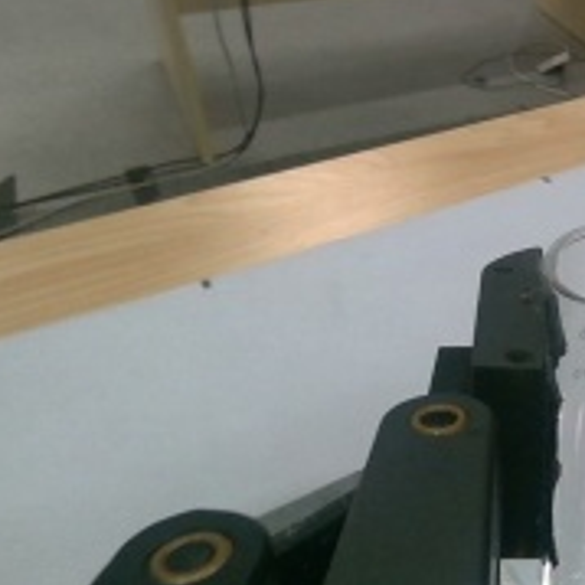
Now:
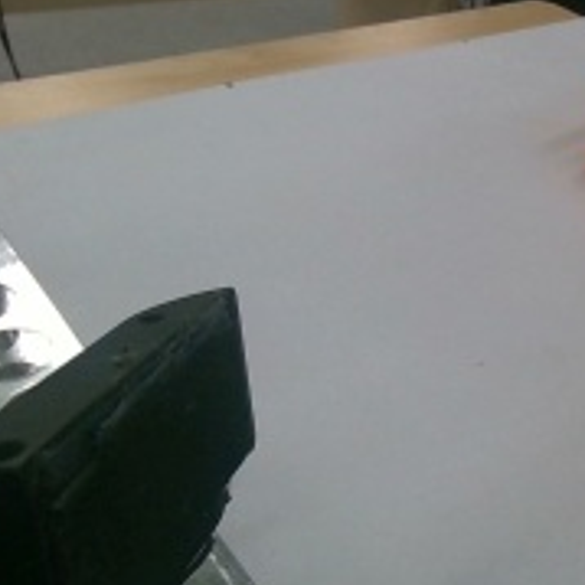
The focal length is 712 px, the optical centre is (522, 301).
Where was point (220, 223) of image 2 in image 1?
hidden
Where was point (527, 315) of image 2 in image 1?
out of view
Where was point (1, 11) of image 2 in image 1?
[247, 5]
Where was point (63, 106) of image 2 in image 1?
[382, 194]
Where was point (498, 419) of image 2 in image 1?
out of view
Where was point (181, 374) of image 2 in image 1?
on the gripper
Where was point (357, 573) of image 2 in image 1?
out of view
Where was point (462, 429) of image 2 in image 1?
out of view
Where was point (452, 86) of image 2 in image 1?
out of view
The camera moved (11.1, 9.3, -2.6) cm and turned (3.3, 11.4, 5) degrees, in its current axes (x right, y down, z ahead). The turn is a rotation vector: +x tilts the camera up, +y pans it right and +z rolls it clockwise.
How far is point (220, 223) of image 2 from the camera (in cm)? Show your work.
Same point in image 1: hidden, so can't triangulate
Estimated depth ≈ 34.2 cm
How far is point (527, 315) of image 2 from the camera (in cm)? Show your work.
Same point in image 1: out of view, so can't triangulate
Estimated depth ≈ 32.5 cm
